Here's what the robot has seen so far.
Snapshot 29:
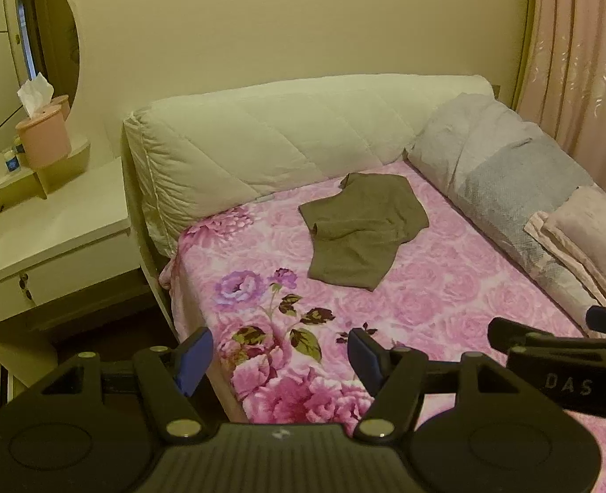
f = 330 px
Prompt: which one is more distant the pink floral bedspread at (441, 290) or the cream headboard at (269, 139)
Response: cream headboard

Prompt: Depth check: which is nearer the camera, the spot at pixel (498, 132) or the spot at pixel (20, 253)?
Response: spot at pixel (20, 253)

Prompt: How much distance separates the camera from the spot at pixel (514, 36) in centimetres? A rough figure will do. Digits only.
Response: 133

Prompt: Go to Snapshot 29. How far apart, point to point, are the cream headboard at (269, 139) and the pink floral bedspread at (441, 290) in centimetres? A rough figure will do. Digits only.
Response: 59

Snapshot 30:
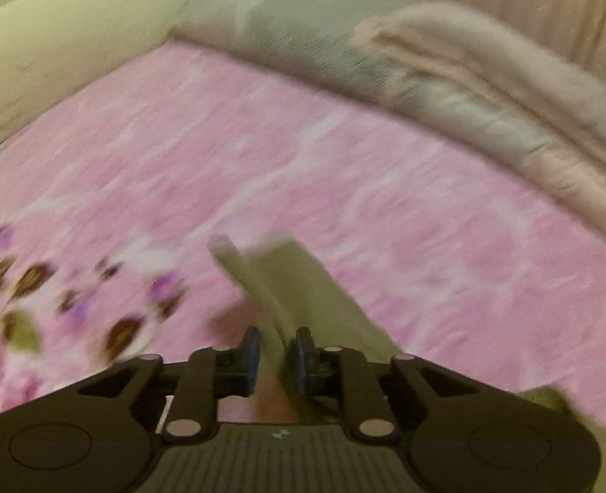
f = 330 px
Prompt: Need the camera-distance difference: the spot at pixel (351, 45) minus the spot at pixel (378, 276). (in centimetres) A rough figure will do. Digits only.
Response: 15

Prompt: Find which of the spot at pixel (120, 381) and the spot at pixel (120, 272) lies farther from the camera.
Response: spot at pixel (120, 272)

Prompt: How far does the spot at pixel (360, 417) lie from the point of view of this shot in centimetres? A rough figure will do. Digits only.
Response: 6

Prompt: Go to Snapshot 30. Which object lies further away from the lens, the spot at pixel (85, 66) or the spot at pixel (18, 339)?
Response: spot at pixel (85, 66)

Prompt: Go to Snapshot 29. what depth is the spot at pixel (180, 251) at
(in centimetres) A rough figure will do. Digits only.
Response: 78

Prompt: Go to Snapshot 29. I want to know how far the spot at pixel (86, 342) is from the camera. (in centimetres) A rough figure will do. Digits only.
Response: 117

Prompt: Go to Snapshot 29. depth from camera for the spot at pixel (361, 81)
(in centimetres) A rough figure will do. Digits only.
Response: 99

